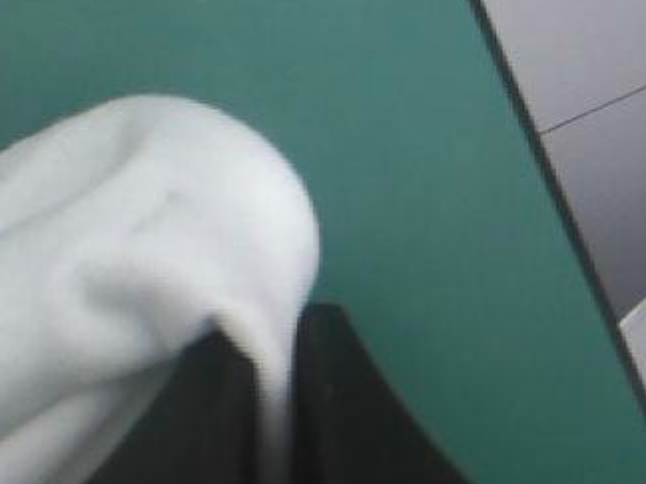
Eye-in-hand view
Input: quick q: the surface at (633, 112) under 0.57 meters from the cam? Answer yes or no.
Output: yes
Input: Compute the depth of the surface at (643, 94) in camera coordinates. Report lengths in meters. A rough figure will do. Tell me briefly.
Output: Roughly 0.29 meters.
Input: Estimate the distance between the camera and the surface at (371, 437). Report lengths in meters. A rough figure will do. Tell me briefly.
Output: 0.09 meters from the camera.
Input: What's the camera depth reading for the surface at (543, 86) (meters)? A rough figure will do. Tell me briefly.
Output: Somewhere near 0.29 meters.
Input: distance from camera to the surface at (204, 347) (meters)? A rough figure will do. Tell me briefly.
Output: I'd say 0.11 meters.
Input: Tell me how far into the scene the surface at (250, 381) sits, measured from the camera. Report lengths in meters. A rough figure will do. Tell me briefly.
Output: Roughly 0.10 meters from the viewpoint.
